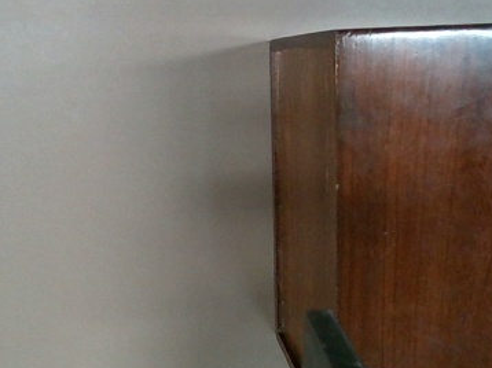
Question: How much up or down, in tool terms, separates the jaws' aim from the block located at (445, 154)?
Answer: 2.9 cm up.

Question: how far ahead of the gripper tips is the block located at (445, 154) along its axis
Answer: 23.2 cm.

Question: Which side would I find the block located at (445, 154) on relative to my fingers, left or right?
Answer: Right.

